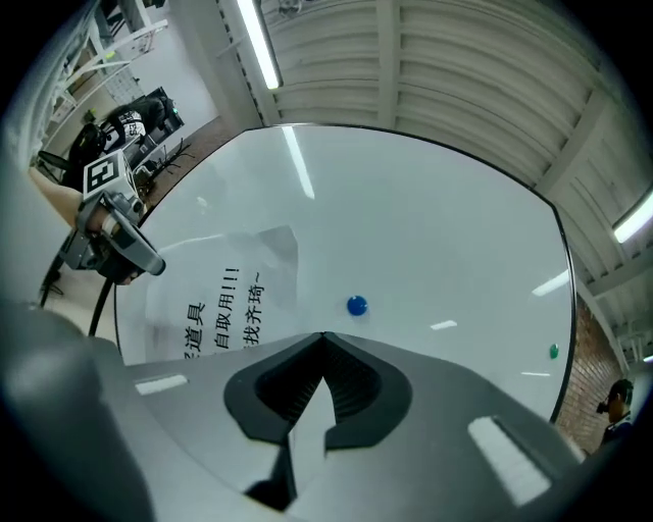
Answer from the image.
**i need the depth for the spot at pixel (437, 152)**
9.6 inches

**Point to a blue magnet, then give the depth in inches.**
(356, 304), 5.5 inches

